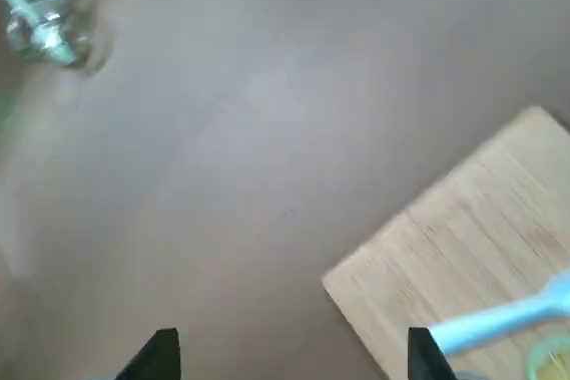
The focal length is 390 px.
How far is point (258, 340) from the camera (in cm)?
43.1
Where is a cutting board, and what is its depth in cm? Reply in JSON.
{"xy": [529, 209], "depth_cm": 30.7}
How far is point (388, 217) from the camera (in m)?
0.365
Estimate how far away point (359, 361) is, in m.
0.380
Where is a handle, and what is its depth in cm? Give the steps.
Location: (455, 334)
Edge pixels: (487, 308), (495, 336)
Size in the image = √((495 - 487)² + (336 - 308)²) = 29 px
Real size ≈ 2.3 cm
Depth = focal length × real size / size in the image = 390 × 2.3 / 29 = 30.9 cm
